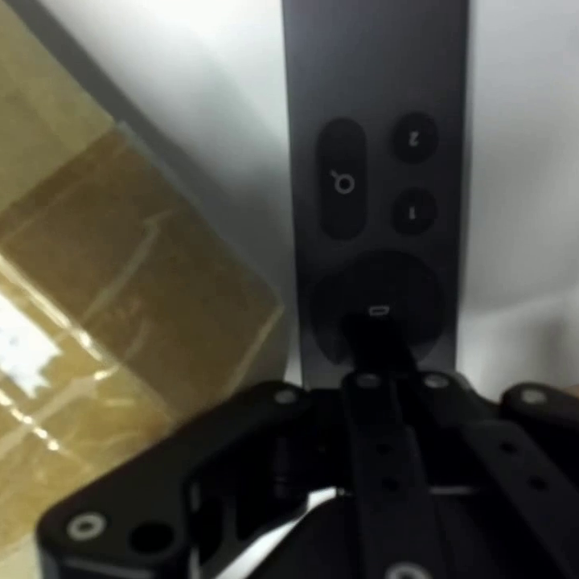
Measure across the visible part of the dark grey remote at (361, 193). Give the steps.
True size ≈ 4.7 cm
Opposite edges: (293, 193), (462, 193)
Size in the image = 462 − 293 = 169 px
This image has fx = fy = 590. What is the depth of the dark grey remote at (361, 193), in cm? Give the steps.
Depth = focal length × true size ÷ size in the image = 590 × 4.7 ÷ 169 = 16.4 cm
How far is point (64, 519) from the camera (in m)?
0.09
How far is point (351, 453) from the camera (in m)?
0.10
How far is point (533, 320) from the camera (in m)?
0.18
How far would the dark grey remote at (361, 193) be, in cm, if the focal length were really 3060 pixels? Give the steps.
Depth = focal length × true size ÷ size in the image = 3060 × 4.7 ÷ 169 = 85.1 cm
